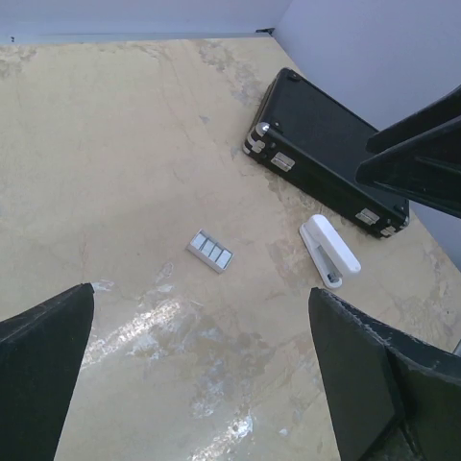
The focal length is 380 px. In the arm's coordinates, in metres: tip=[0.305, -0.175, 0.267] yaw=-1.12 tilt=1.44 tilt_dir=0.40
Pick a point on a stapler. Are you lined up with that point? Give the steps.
Stapler: pixel (335, 261)
Where the gripper would land if it went straight down: (97, 400)
Error right in the image ≈ 0.281 m
Error up in the image ≈ 0.191 m
Image right, in the arm's axes = (cos(yaw), sin(yaw)) = (cos(-1.12), sin(-1.12)) = (0.436, -0.900)
Image up, in the arm's axes = (-sin(yaw), cos(yaw)) = (0.900, 0.436)
Move = error right * image right + error up * image up = 0.281 * (0.436, -0.900) + 0.191 * (0.900, 0.436) = (0.294, -0.170) m
New position = tip + move = (0.305, -0.175) + (0.294, -0.170) = (0.599, -0.345) m
Distance to move = sqrt(0.294^2 + (-0.170)^2) = 0.340 m
Lined up (within 0.02 m)? 0.340 >= 0.02, so no
